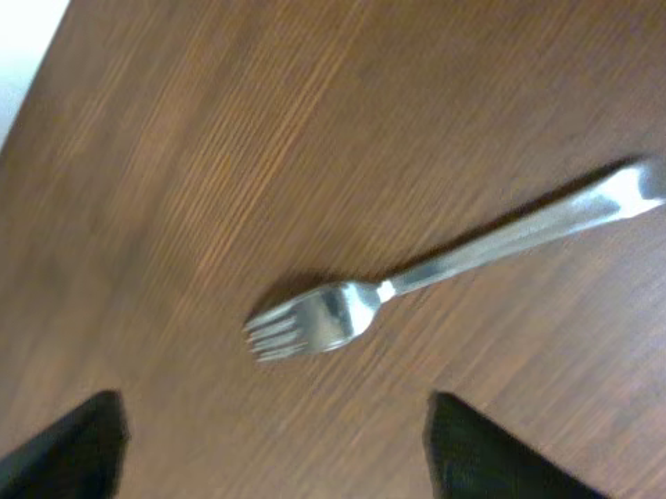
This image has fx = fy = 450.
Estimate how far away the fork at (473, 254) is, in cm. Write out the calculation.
Real size ≈ 18.6 cm
Edges: (253, 349), (660, 175)
Apparent size = √((660 − 253)² + (349 − 175)²) = 443 px
Distance = focal length × real size / apparent size = 450 × 18.6 / 443 = 18.9 cm
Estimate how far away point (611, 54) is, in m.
0.175
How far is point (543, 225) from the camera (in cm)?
18.4
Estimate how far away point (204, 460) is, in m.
0.238
